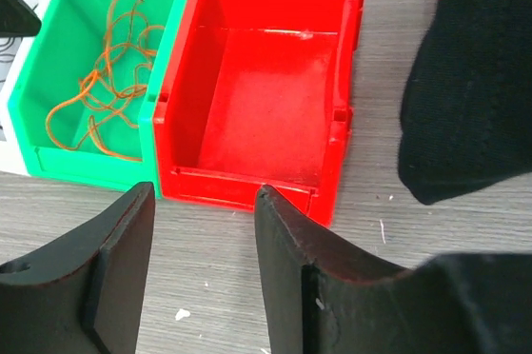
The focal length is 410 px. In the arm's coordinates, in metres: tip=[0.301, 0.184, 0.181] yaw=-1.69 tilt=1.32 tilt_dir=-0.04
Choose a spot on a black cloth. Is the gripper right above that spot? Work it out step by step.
Black cloth: pixel (510, 108)
Spot straight below the gripper: (266, 263)
Gap right in the image ≈ 0.084 m
Gap up in the image ≈ -0.002 m
Image right, in the arm's axes = (cos(yaw), sin(yaw)) = (cos(-1.69), sin(-1.69)) = (-0.119, -0.993)
Image up, in the arm's axes = (-sin(yaw), cos(yaw)) = (0.993, -0.119)
Move = gap right * image right + gap up * image up = 0.084 * (-0.119, -0.993) + (-0.002) * (0.993, -0.119) = (-0.012, -0.083) m
Goal = tip + move = (0.301, 0.184) + (-0.012, -0.083) = (0.289, 0.101) m
Distance to move = sqrt((-0.012)^2 + (-0.083)^2) = 0.084 m
Lined up (within 0.02 m)? 0.084 >= 0.02, so no
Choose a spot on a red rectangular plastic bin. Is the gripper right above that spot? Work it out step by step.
Red rectangular plastic bin: pixel (252, 118)
Spot straight below the gripper: (266, 263)
Gap right in the image ≈ -0.004 m
Gap up in the image ≈ 0.114 m
Image right, in the arm's axes = (cos(yaw), sin(yaw)) = (cos(-1.69), sin(-1.69)) = (-0.119, -0.993)
Image up, in the arm's axes = (-sin(yaw), cos(yaw)) = (0.993, -0.119)
Move = gap right * image right + gap up * image up = -0.004 * (-0.119, -0.993) + 0.114 * (0.993, -0.119) = (0.114, -0.010) m
Goal = tip + move = (0.301, 0.184) + (0.114, -0.010) = (0.415, 0.174) m
Distance to move = sqrt(0.114^2 + (-0.010)^2) = 0.114 m
Lined up (within 0.02 m)? 0.114 >= 0.02, so no
